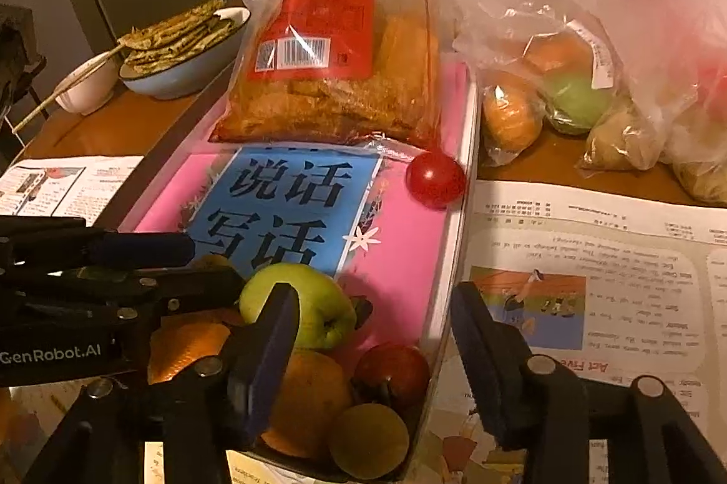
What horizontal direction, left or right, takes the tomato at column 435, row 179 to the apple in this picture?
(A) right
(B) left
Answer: B
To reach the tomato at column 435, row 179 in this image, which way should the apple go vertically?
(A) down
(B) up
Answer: B
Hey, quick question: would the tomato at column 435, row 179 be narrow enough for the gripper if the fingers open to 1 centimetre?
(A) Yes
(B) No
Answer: B
